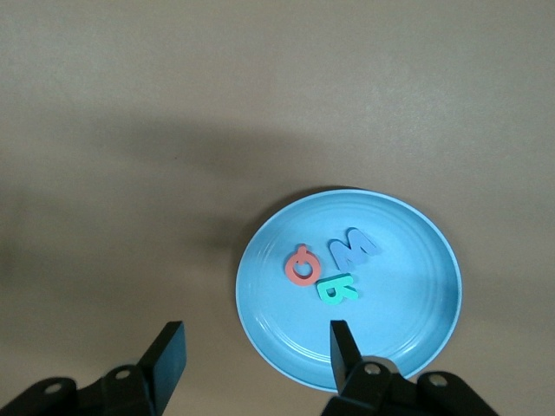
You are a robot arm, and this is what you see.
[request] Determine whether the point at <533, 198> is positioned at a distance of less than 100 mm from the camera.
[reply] Nope
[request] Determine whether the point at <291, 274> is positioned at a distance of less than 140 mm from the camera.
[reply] Nope
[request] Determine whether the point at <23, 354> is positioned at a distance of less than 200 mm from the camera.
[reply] Nope
